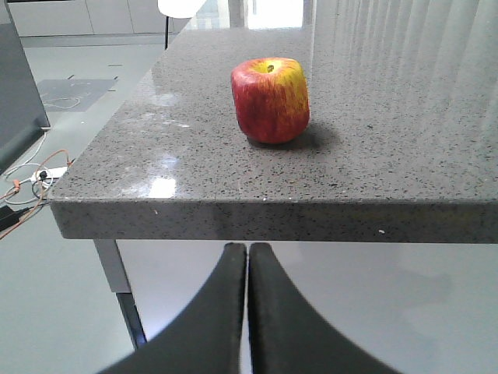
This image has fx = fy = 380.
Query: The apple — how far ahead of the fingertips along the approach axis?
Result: It's 8.0 inches.
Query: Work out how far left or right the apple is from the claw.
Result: Just about 0.7 inches right.
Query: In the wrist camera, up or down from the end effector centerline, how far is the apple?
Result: It's 1.1 inches up.
